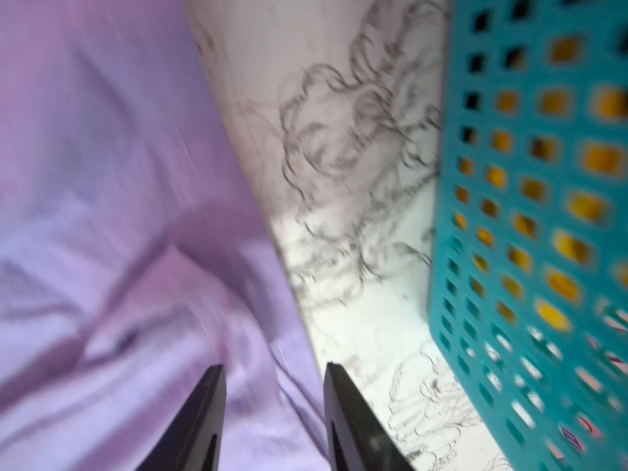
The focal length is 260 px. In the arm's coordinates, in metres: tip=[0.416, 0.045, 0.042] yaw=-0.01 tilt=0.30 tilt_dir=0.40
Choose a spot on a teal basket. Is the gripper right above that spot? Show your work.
Teal basket: at (544, 295)
Where the gripper would land: (259, 326)
Gap right in the image ~ 0.074 m
Gap up in the image ~ 0.037 m
Image right, in the arm's axes = (cos(yaw), sin(yaw)) = (cos(-0.01), sin(-0.01)) = (1.000, -0.010)
Image up, in the arm's axes = (-sin(yaw), cos(yaw)) = (0.010, 1.000)
Move = gap right * image right + gap up * image up = 0.074 * (1.000, -0.010) + 0.037 * (0.010, 1.000) = (0.074, 0.036) m
New position = tip + move = (0.416, 0.045) + (0.074, 0.036) = (0.490, 0.081) m
Distance to move = sqrt(0.074**2 + 0.036**2) = 0.082 m
Lined up (within 0.02 m)? 0.082 >= 0.02, so no
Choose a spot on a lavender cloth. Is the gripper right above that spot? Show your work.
Lavender cloth: at (94, 275)
Where the gripper would land: (259, 326)
Gap right in the image ~ -0.060 m
Gap up in the image ~ 0.033 m
Image right, in the arm's axes = (cos(yaw), sin(yaw)) = (cos(-0.01), sin(-0.01)) = (1.000, -0.010)
Image up, in the arm's axes = (-sin(yaw), cos(yaw)) = (0.010, 1.000)
Move = gap right * image right + gap up * image up = -0.060 * (1.000, -0.010) + 0.033 * (0.010, 1.000) = (-0.060, 0.034) m
New position = tip + move = (0.416, 0.045) + (-0.060, 0.034) = (0.356, 0.079) m
Distance to move = sqrt((-0.060)**2 + 0.034**2) = 0.069 m
Lined up (within 0.02 m)? 0.069 >= 0.02, so no
